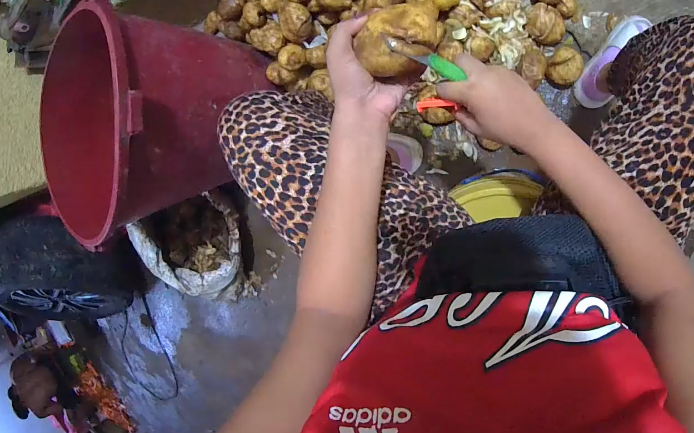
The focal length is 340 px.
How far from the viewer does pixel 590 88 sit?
514 millimetres

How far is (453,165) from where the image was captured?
753 mm

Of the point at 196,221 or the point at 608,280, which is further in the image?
the point at 196,221

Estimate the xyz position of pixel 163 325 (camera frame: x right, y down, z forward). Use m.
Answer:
(-0.802, 0.469, 1.280)

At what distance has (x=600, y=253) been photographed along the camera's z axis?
10.04 inches

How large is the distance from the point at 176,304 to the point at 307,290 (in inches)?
44.05

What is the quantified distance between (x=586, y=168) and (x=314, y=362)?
30.3cm

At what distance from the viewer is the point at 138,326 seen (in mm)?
1379

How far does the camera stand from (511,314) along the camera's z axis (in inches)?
8.66

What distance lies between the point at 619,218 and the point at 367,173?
243 mm

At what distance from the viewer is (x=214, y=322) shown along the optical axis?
1150mm

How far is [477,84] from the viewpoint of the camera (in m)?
0.285

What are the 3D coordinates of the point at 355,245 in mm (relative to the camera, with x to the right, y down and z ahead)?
(8, 28, 331)

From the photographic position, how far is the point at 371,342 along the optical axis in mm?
245

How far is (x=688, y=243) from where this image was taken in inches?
21.33

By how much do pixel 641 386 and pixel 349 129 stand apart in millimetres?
318

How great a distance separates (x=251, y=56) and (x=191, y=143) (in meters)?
0.315

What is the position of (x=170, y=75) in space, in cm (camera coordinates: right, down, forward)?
(-28.7, -21.6, 45.9)

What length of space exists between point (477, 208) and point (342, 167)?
0.741 ft
